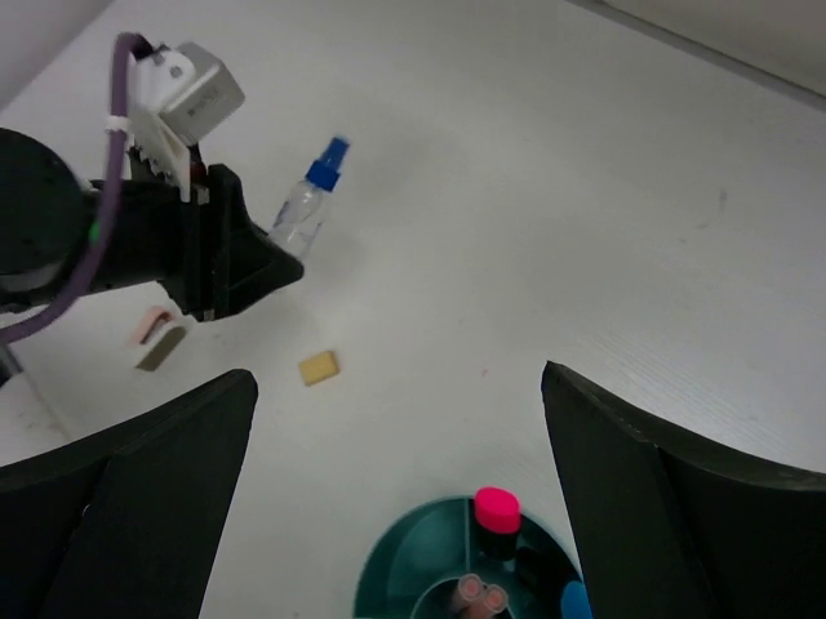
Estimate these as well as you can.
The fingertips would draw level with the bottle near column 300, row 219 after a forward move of 19.9 centimeters.
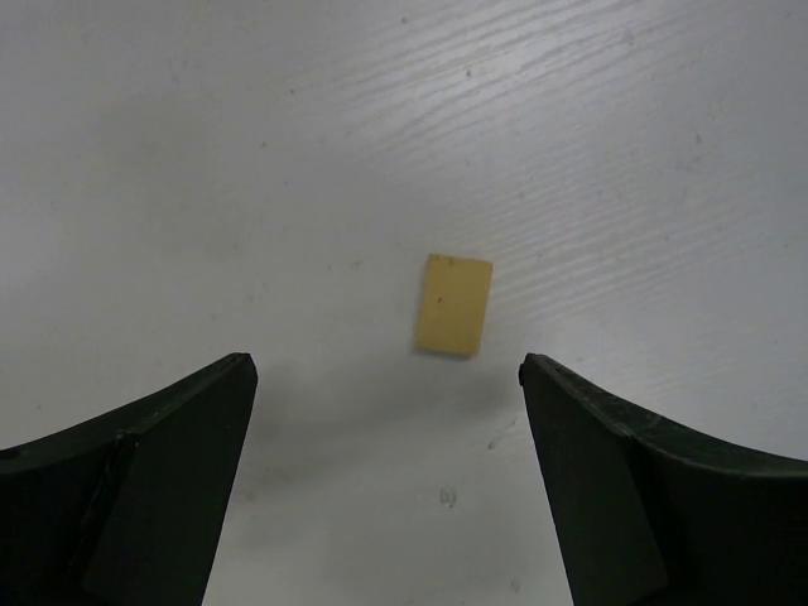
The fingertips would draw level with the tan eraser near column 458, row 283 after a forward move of 3.1 centimeters.
